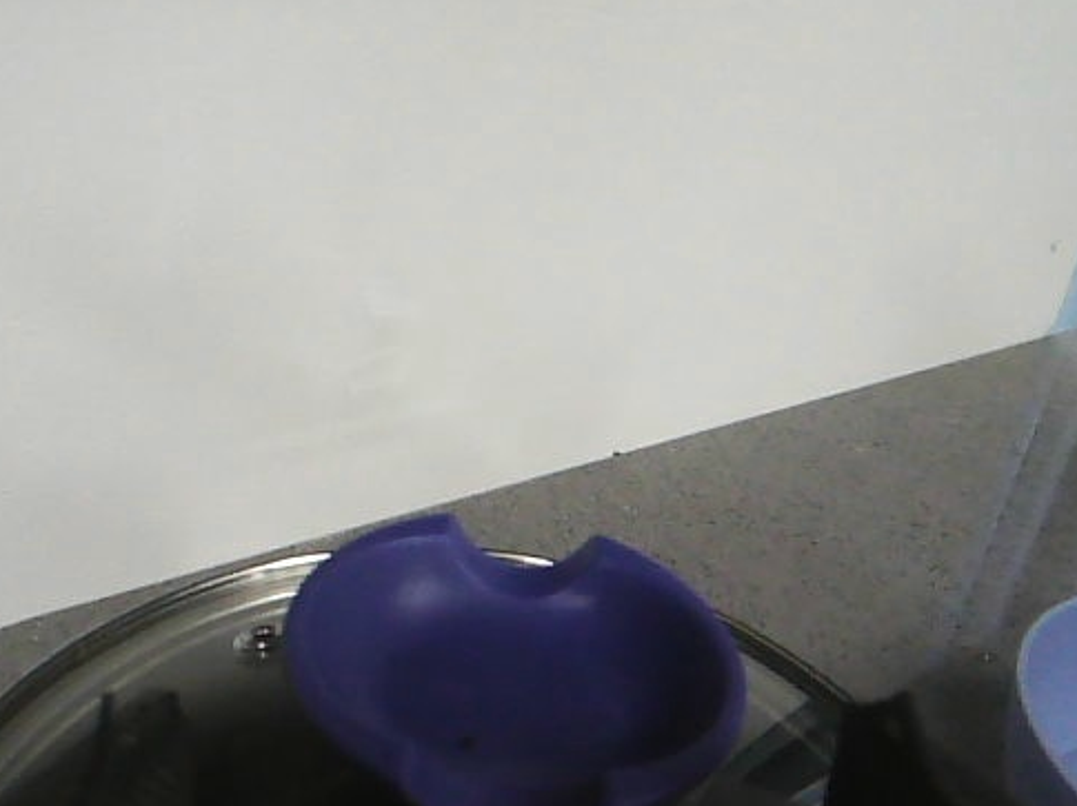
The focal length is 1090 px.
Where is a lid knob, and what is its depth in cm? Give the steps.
Position in the image: (518, 684)
Edges: (286, 650), (742, 718)
Apparent size = √((742 - 286)² + (718 - 650)²) = 461 px
Physical size ≈ 5.9 cm
Depth = focal length · physical size / apparent size = 1090 · 5.9 / 461 = 14.0 cm
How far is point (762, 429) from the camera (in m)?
0.581
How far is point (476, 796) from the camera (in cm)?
12.7
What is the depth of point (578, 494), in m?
0.517
